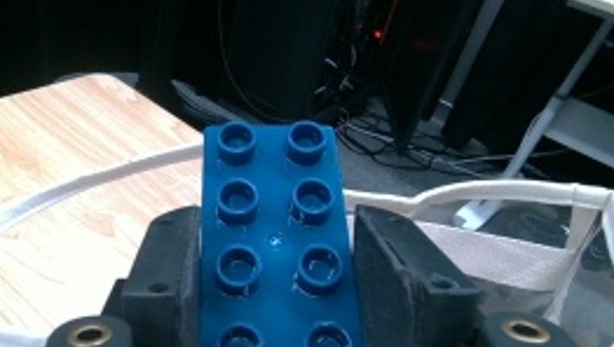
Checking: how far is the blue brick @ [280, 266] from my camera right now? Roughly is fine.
Around 107 millimeters.
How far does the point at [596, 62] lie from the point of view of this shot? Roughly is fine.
Roughly 1805 millimeters from the viewpoint.
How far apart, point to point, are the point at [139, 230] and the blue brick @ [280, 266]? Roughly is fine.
roughly 351 millimeters
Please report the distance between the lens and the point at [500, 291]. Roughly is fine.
285 millimeters, roughly.
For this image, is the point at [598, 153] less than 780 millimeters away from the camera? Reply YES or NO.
NO
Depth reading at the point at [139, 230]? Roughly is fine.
About 428 millimeters.
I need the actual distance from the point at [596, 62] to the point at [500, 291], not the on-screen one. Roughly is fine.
It comes to 1774 millimeters.
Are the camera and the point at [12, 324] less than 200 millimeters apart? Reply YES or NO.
NO
